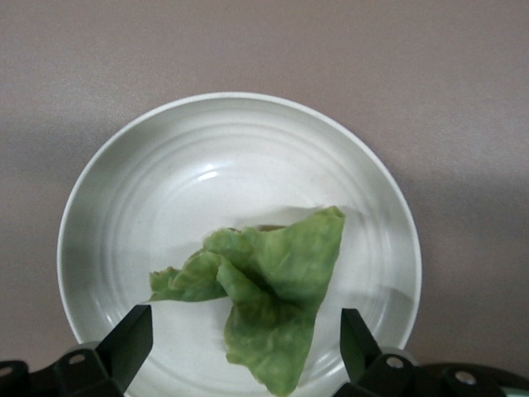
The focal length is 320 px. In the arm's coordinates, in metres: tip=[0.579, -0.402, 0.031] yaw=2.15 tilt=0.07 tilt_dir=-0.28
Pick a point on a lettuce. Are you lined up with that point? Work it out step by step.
Lettuce: pixel (264, 289)
Where the gripper would land: (249, 314)
Error right in the picture ≈ 0.008 m
Error up in the picture ≈ 0.013 m
Picture right, in the arm's axes = (cos(yaw), sin(yaw)) = (cos(2.15), sin(2.15)) = (-0.547, 0.837)
Picture up, in the arm's axes = (-sin(yaw), cos(yaw)) = (-0.837, -0.547)
Move = error right · picture right + error up · picture up = 0.008 · (-0.547, 0.837) + 0.013 · (-0.837, -0.547) = (-0.015, 0.000) m
Target = tip + move = (0.579, -0.402) + (-0.015, 0.000) = (0.564, -0.402) m
Length of the move = √((-0.015)² + 0.000²) = 0.015 m
Lined up (within 0.02 m)? 0.015 < 0.02, so yes
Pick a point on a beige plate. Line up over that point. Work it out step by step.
Beige plate: pixel (125, 165)
Where the gripper would land: (249, 314)
Error right in the picture ≈ -0.067 m
Error up in the picture ≈ 0.081 m
Picture right, in the arm's axes = (cos(yaw), sin(yaw)) = (cos(2.15), sin(2.15)) = (-0.547, 0.837)
Picture up, in the arm's axes = (-sin(yaw), cos(yaw)) = (-0.837, -0.547)
Move = error right · picture right + error up · picture up = -0.067 · (-0.547, 0.837) + 0.081 · (-0.837, -0.547) = (-0.031, -0.100) m
Target = tip + move = (0.579, -0.402) + (-0.031, -0.100) = (0.548, -0.502) m
Length of the move = √((-0.031)² + (-0.100)²) = 0.105 m
Lined up already (within 0.02 m)? 0.105 ≥ 0.02, so no
